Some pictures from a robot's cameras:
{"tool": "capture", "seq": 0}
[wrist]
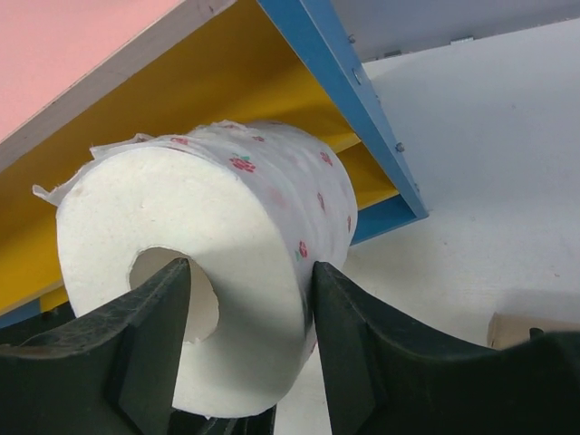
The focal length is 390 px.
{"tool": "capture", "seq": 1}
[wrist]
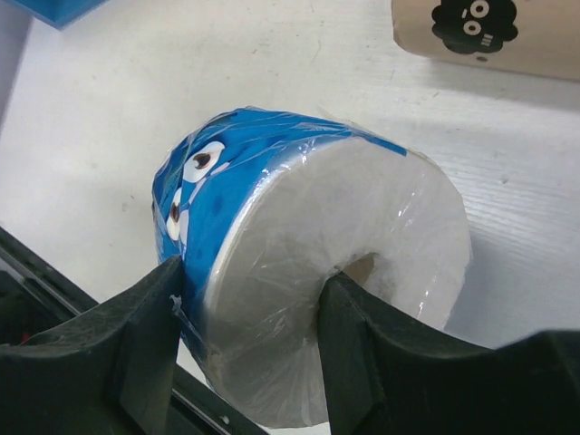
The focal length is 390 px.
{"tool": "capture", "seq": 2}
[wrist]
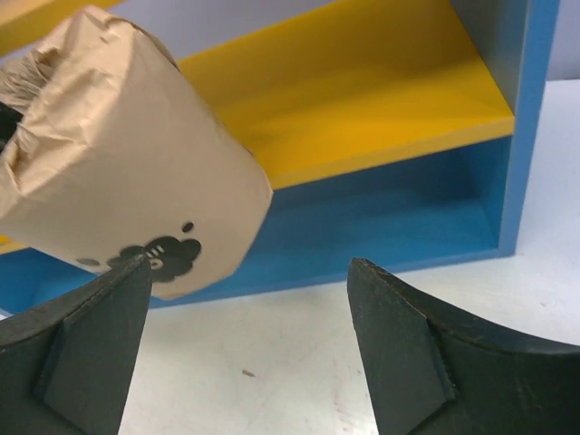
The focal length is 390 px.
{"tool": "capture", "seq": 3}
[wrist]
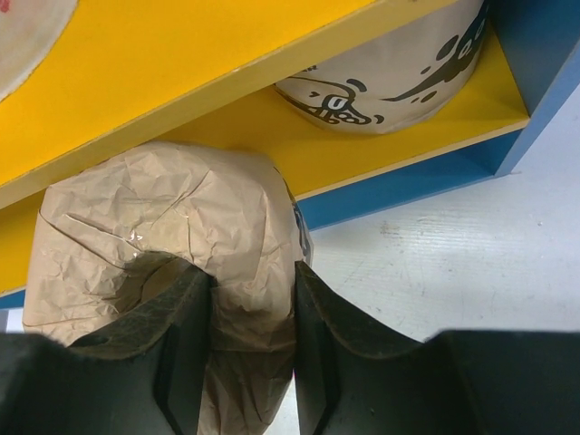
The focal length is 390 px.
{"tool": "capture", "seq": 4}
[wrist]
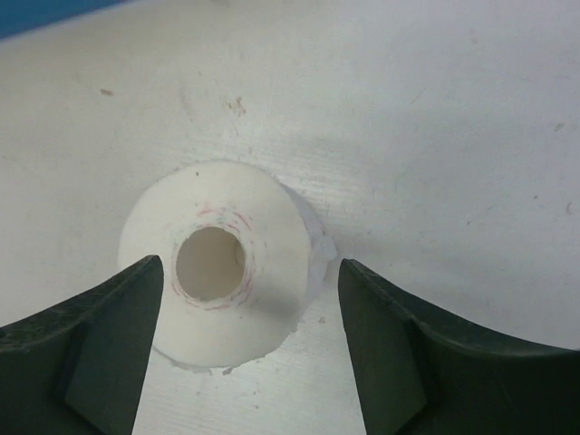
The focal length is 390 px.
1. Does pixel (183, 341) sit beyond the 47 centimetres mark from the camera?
No.
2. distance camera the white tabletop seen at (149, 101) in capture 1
Approx. 41.7 centimetres.
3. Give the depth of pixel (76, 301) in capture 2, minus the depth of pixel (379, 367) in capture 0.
2.2 centimetres.
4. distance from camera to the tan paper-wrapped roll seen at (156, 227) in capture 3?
Approx. 11.9 centimetres.
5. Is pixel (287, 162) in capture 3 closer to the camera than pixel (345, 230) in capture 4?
Yes.
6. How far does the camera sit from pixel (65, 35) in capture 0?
Approx. 14.0 centimetres.
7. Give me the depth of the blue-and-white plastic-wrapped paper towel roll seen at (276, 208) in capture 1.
Approx. 11.2 centimetres.
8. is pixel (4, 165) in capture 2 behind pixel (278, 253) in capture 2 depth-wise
No.
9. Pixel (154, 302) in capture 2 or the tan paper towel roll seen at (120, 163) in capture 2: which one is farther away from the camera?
Pixel (154, 302) in capture 2.
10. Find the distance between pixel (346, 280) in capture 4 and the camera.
Approx. 13.9 centimetres.
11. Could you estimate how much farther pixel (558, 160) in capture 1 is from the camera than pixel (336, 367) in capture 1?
Approx. 12.5 centimetres.
